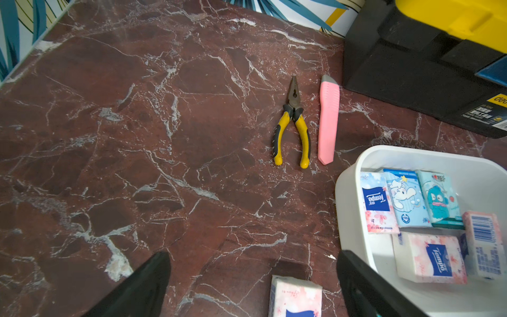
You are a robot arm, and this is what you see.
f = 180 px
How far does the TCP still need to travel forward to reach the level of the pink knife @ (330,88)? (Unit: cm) about 26.4 cm
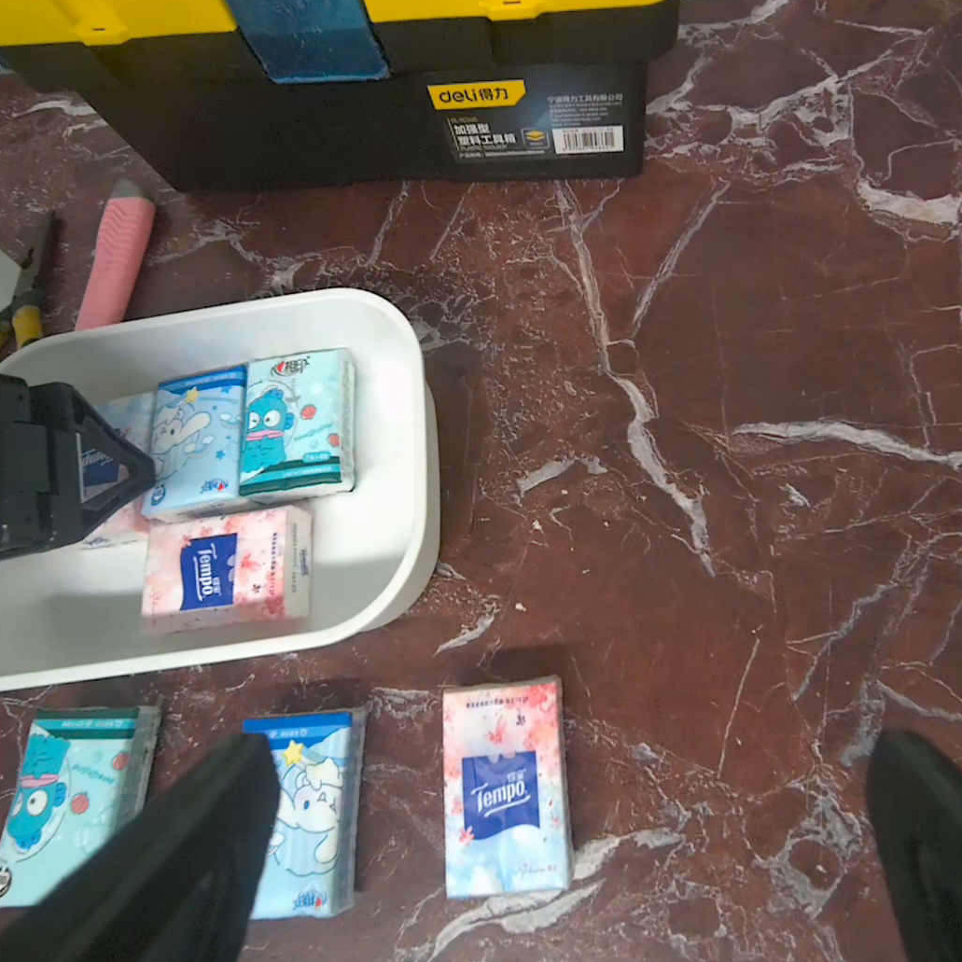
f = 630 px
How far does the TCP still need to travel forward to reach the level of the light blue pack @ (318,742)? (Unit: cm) about 13.0 cm
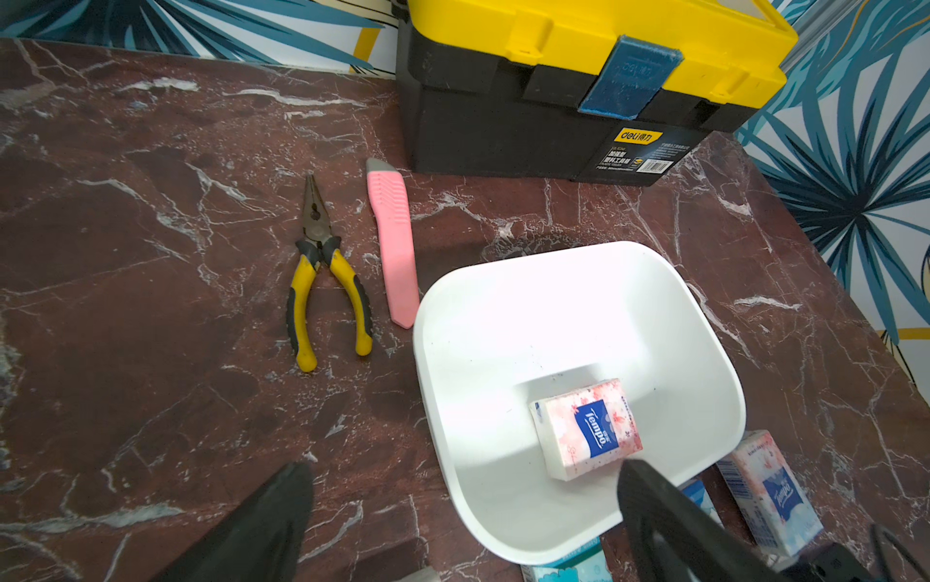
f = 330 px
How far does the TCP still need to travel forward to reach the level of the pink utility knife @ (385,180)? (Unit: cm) about 24.9 cm
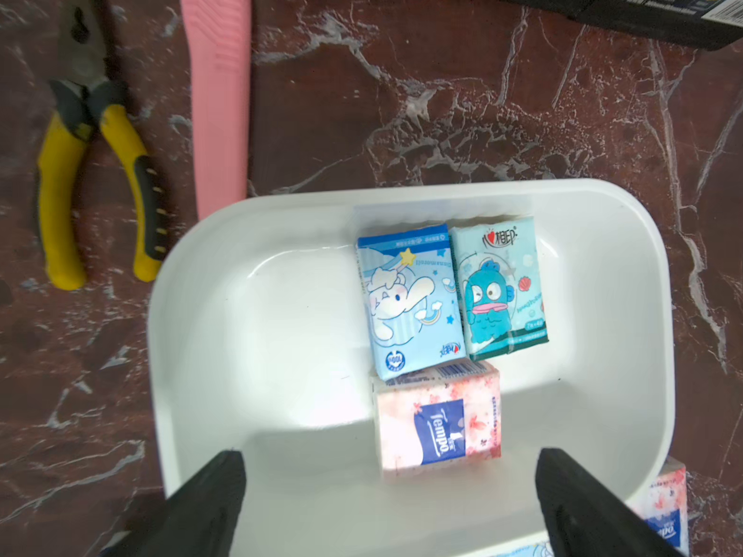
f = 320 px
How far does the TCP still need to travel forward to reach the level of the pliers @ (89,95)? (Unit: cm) about 12.3 cm
